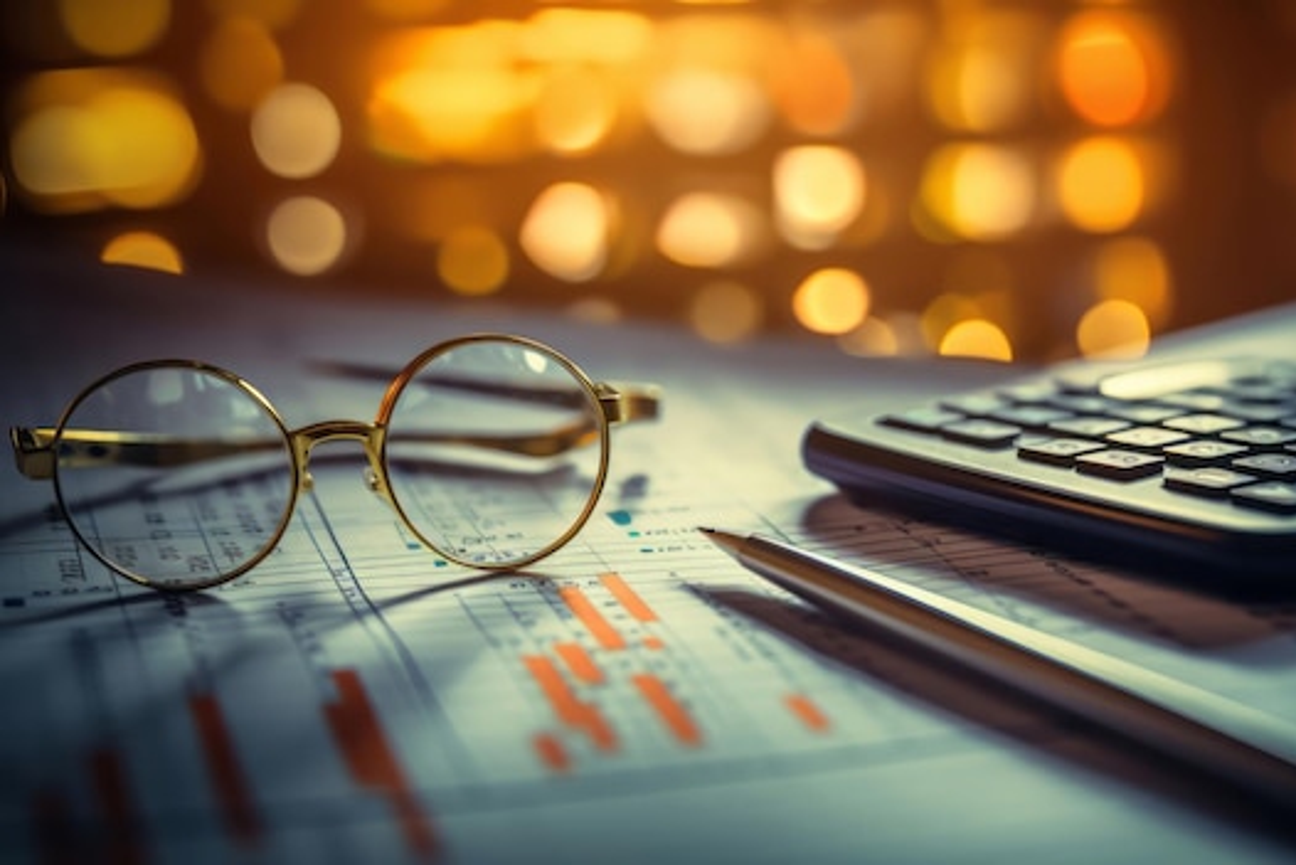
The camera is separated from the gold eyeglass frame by 47.0 cm.
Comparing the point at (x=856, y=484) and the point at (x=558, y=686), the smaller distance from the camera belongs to the point at (x=558, y=686).
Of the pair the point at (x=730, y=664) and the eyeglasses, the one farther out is the eyeglasses.
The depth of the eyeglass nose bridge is 47.5 cm.
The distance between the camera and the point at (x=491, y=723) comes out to 38.7 cm.
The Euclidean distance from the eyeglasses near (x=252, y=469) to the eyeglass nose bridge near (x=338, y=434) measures 5.6 cm.
